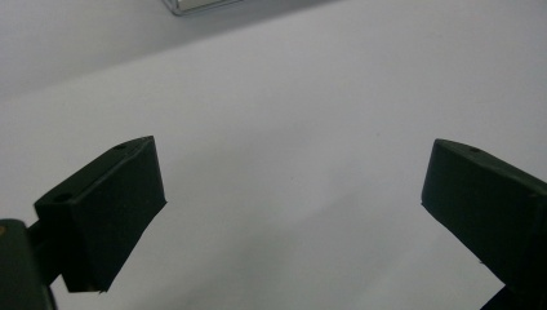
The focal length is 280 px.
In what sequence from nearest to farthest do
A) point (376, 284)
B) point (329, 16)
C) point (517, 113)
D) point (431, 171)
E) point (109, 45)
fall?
point (431, 171) < point (376, 284) < point (517, 113) < point (109, 45) < point (329, 16)

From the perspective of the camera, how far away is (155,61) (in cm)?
22.4

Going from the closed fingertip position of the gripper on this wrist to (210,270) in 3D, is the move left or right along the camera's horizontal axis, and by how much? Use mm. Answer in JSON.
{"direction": "left", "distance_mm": 39}

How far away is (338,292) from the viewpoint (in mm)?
128

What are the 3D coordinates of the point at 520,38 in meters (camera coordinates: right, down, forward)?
(0.233, -0.110, 0.263)

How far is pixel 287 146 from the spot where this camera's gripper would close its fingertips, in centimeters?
6.6

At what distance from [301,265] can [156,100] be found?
14.7 cm

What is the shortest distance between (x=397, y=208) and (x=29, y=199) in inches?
7.92

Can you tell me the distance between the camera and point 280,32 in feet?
0.829

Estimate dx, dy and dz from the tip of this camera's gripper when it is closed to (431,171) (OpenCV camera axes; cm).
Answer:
(4.2, 0.3, -1.9)

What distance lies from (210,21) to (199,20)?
0.011 meters

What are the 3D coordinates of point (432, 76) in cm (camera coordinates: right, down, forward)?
(12.8, -6.3, 22.4)

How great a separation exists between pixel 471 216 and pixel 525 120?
0.586 ft

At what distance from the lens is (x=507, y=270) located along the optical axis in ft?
0.221

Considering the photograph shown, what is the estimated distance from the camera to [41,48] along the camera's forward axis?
0.228 metres

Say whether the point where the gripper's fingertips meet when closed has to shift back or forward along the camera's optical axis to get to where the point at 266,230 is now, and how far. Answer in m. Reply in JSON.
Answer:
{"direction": "forward", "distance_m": 0.033}

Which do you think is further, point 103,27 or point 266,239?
point 103,27

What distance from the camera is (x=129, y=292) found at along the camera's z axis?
0.125 meters

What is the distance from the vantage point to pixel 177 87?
8.13 inches

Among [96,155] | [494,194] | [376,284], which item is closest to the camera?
[494,194]

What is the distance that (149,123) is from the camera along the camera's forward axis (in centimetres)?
18.5

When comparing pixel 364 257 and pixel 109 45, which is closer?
pixel 364 257

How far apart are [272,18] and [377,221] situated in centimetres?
21.1

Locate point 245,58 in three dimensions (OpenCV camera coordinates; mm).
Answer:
(-23, -79, 229)

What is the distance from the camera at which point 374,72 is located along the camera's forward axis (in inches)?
8.83

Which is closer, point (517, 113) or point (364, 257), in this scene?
point (364, 257)

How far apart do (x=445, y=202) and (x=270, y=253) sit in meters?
0.082
